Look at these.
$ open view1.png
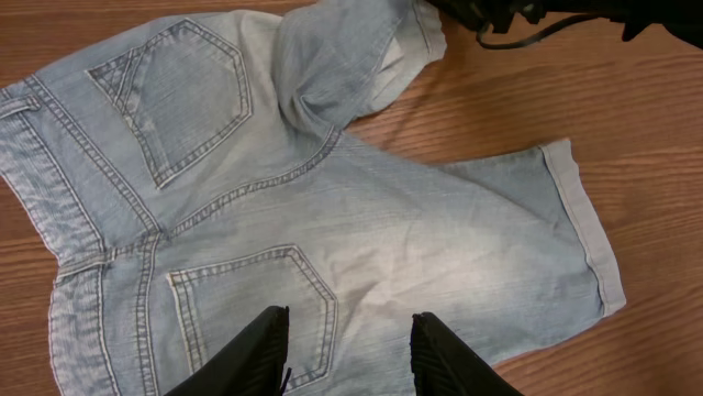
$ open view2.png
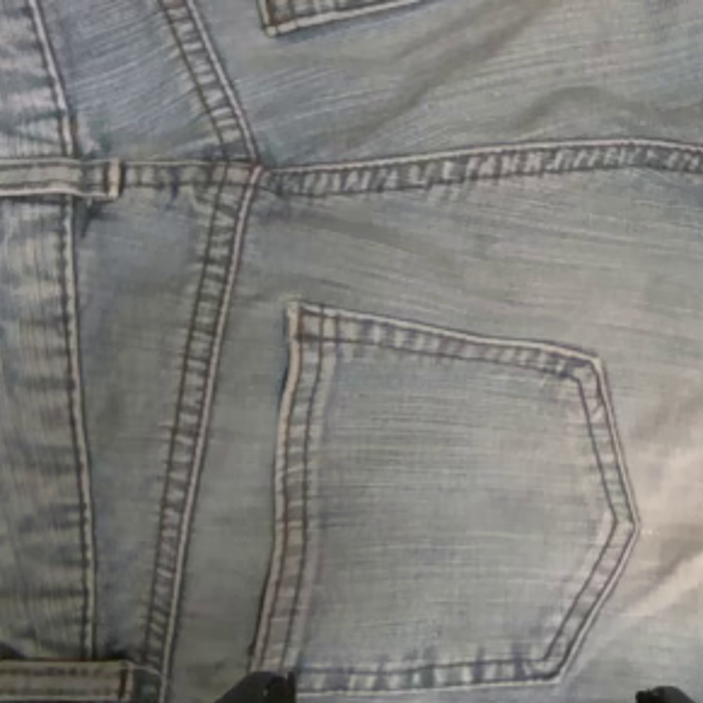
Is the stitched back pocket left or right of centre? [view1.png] left
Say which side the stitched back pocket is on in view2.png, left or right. right
